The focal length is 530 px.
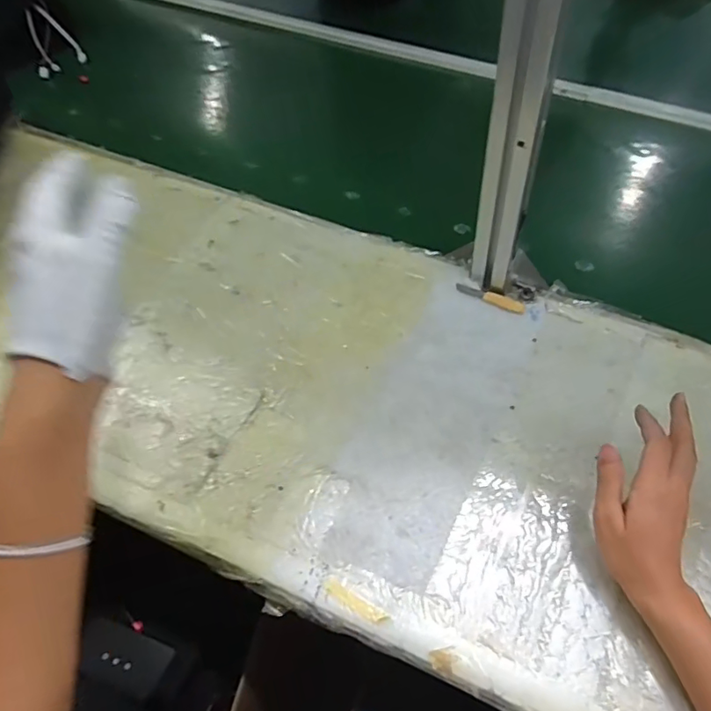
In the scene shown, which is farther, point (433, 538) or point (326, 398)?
point (326, 398)

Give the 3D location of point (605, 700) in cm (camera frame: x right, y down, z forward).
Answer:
(19.2, 26.5, 35.2)

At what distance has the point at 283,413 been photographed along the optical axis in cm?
53.9

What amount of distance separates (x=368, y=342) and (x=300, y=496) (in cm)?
18.9

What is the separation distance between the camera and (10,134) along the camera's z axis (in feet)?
2.885

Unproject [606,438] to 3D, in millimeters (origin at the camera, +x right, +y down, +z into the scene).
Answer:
(242, 81, 478)

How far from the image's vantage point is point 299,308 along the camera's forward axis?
625mm

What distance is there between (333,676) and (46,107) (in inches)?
43.10

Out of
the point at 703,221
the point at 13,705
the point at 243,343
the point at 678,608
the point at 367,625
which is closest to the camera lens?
the point at 13,705

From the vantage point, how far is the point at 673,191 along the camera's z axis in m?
1.034

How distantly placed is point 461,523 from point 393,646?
12.0cm

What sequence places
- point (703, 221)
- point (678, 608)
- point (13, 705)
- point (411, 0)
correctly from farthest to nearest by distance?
1. point (411, 0)
2. point (703, 221)
3. point (678, 608)
4. point (13, 705)

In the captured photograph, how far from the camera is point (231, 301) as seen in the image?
2.103ft

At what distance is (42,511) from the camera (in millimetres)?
293

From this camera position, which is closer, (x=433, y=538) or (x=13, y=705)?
(x=13, y=705)

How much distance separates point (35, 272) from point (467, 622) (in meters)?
0.372

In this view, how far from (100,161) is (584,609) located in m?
0.814

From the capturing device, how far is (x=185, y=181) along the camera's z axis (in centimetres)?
76.0

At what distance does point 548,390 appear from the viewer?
52.6cm

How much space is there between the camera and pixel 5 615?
29.0 centimetres

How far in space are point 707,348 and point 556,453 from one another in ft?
0.691

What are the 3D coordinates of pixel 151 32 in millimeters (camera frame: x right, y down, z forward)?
(-348, -551, 1082)
